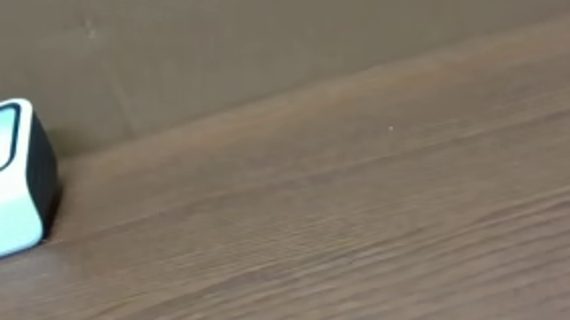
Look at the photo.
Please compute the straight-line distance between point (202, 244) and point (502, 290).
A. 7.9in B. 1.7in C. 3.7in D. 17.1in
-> A. 7.9in
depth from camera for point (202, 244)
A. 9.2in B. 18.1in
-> B. 18.1in
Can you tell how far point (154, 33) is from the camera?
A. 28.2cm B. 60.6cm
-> B. 60.6cm
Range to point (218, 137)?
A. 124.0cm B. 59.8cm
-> B. 59.8cm
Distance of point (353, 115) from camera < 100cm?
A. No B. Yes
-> B. Yes
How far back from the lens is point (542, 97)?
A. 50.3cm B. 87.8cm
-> A. 50.3cm
